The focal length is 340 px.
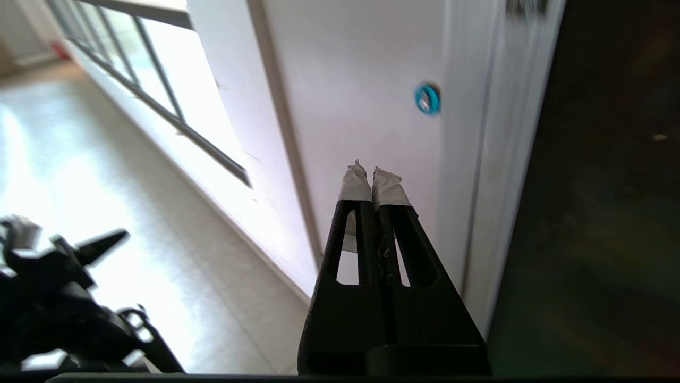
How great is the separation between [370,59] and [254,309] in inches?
57.44

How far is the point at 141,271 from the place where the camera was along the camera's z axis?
6.722ft

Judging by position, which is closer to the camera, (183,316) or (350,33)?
(350,33)

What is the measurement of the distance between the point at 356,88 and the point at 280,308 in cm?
131.7

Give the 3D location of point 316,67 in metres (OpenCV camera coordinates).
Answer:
(-0.052, -0.256, 0.705)

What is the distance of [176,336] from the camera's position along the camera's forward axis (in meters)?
1.675

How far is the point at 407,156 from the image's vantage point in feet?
2.070

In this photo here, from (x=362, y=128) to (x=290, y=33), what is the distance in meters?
0.251

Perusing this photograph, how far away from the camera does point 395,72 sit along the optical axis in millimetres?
558

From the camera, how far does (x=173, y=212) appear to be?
2337 millimetres

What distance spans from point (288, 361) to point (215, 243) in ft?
3.029

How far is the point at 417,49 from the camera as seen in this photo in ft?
1.661

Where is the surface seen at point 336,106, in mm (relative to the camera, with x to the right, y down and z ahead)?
(-11, -180, 718)

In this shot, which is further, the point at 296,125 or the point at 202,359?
the point at 202,359

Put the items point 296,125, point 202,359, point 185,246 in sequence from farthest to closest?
point 185,246 → point 202,359 → point 296,125

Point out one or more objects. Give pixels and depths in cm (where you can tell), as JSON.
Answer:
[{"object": "white jamb", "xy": [478, 160]}, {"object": "window", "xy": [133, 53]}, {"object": "white panel door", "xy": [361, 107], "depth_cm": 66.1}]

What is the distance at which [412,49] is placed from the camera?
51.3cm

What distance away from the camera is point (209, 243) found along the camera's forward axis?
2093 millimetres
